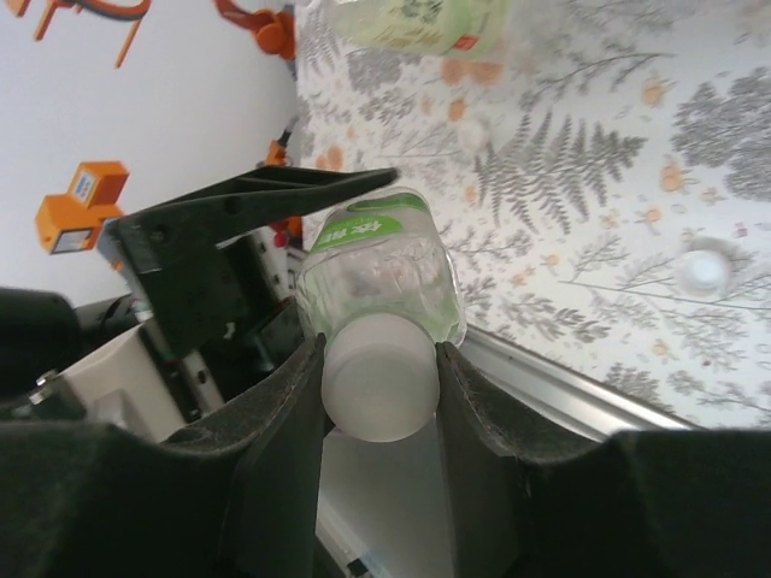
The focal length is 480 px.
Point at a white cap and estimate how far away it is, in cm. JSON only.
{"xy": [380, 391], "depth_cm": 12.4}
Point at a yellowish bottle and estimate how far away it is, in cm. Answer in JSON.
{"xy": [410, 22], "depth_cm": 27.6}
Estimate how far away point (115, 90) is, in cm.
61.2
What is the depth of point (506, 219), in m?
0.432
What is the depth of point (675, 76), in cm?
30.1
